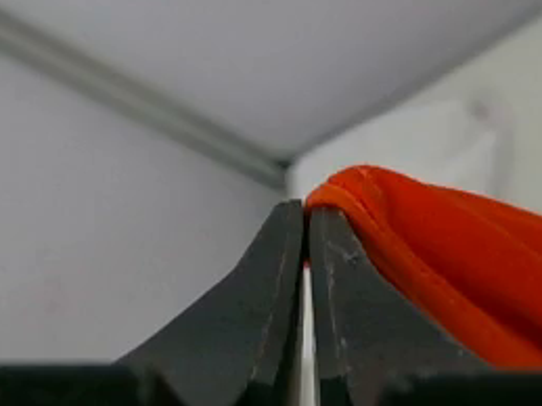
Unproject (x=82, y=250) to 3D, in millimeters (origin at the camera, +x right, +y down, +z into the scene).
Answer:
(-150, 36, 673)

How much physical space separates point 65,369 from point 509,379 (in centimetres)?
1.8

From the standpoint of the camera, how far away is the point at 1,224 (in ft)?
2.066

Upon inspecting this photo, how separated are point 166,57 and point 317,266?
26.42 inches

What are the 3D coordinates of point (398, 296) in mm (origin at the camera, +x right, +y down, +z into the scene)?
(15, 11, 96)

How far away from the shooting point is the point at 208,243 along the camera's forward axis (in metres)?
0.773

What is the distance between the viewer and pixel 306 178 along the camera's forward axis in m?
0.750

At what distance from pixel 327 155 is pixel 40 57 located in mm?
263

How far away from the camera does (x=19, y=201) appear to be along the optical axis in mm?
649

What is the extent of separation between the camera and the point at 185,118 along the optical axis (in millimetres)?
799

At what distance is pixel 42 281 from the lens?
0.639 m

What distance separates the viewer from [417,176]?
0.655 metres

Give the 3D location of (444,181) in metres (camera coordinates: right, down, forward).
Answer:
(0.135, -0.017, 0.634)

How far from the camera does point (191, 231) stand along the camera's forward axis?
0.763m

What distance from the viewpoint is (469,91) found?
63.8 centimetres
